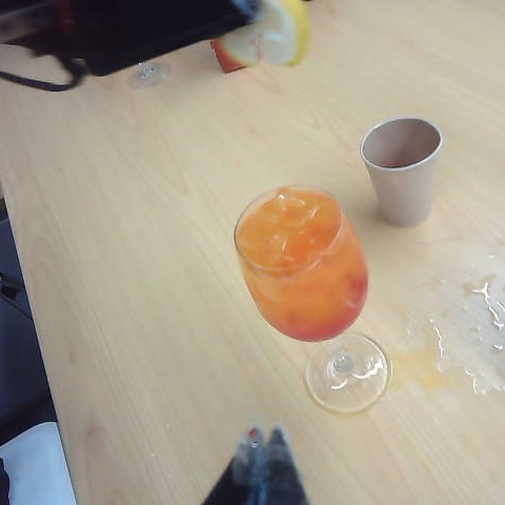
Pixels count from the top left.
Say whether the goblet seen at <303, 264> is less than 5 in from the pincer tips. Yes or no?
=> no
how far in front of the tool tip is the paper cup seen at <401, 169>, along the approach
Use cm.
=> About 34.6 cm.
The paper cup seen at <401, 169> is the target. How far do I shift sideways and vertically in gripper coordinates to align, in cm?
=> It's 8.2 cm right and 8.1 cm down.
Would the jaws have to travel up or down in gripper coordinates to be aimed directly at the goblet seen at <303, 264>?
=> Go down.
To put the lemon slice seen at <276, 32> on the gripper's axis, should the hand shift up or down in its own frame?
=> Move the gripper up.
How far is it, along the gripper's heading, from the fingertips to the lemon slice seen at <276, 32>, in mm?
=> About 187 mm.
